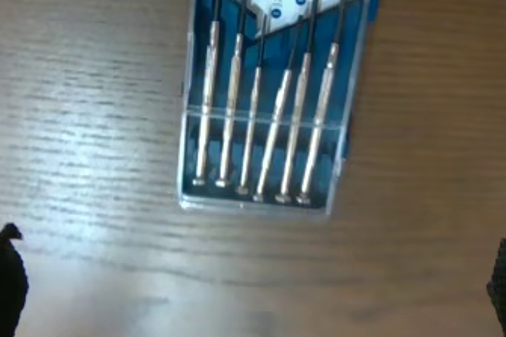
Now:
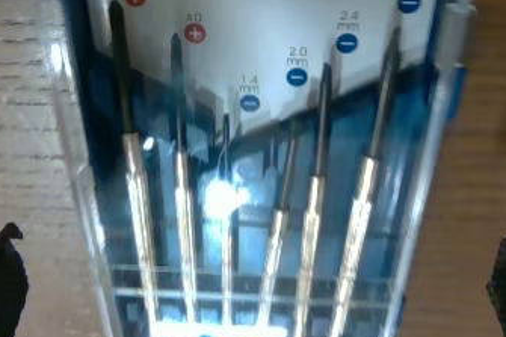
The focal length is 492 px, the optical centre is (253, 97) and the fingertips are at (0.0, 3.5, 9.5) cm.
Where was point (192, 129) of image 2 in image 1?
[248, 21]
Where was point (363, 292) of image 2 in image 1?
[327, 126]
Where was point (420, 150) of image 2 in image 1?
[355, 45]
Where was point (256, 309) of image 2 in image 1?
[268, 126]
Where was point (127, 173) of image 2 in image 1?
[208, 45]
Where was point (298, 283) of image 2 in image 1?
[293, 112]
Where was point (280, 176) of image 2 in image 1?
[289, 50]
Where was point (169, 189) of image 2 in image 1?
[230, 55]
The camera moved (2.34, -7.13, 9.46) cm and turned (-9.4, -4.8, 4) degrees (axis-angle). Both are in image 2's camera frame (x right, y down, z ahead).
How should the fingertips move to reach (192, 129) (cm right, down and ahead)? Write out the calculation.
In image 1: (248, 21)
Lens distortion: small
Without the rotation = (248, 21) rotated by (9.4, 4.8, -4) degrees = (282, -66)
Parallax in y = -66 - 129 = -195 px
Pixels from centre = -66 - 97 = -163 px
Depth = (focal length * move down - pixels from centre * move ahead) / parallax = (492 * (-7.13) - (-163) * 9.46) / (-195) = (-3507.96 - (-1541.98)) / (-195) = -1965.98 / (-195) = 10.1 cm
Right of the camera = (x - centre x) * depth / focal length = (192 - 253) * 10.1 / 492 = -1.3 cm
Down from the camera = (y - centre y) * depth / focal length = (129 - 97) * 10.1 / 492 = 0.7 cm
From the fingertips = (right, down, depth) - fingertips = (-1.3, 0.7, 10.1) - (0.0, 3.5, 9.5) = (-1.3, -2.8, 0.6) cm
Between the fingers? no
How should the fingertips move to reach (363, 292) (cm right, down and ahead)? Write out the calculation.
In image 1: (327, 126)
Lens distortion: small
Without the rotation = (327, 126) rotated by (9.4, 4.8, -4) degrees = (369, 38)
Parallax in y = 38 - 292 = -254 px
Pixels from centre = 38 - 97 = -59 px
Depth = (focal length * move down - pixels from centre * move ahead) / parallax = (492 * (-7.13) - (-59) * 9.46) / (-254) = (-3507.96 - (-558.14)) / (-254) = -2949.82 / (-254) = 11.6 cm
Right of the camera = (x - centre x) * depth / focal length = (363 - 253) * 11.6 / 492 = 2.6 cm
Down from the camera = (y - centre y) * depth / focal length = (292 - 97) * 11.6 / 492 = 4.6 cm
From the fingertips = (right, down, depth) - fingertips = (2.6, 4.6, 11.6) - (0.0, 3.5, 9.5) = (2.6, 1.1, 2.1) cm
Between the fingers? no
